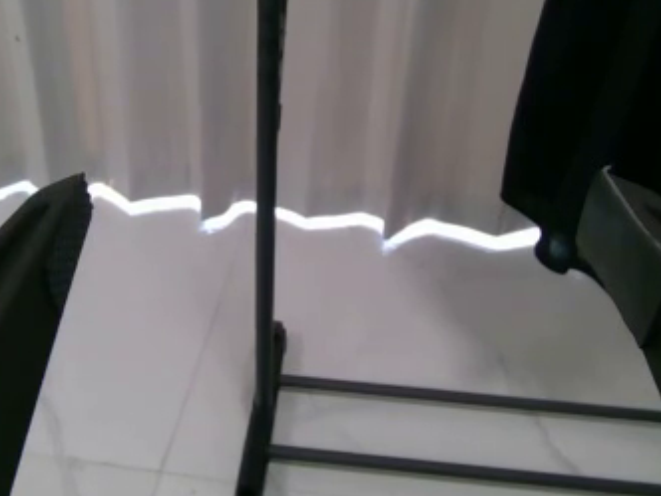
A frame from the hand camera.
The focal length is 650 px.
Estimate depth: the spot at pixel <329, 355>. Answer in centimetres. Approximately 116.0 centimetres.
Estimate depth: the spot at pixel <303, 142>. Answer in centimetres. Approximately 143.2 centimetres.
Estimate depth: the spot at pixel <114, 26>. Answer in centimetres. Approximately 128.2 centimetres.
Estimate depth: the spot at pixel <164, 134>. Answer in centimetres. Approximately 141.8 centimetres.
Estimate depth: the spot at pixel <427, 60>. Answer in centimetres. Approximately 132.0 centimetres.
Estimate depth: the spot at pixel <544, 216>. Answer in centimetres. Approximately 84.1 centimetres.
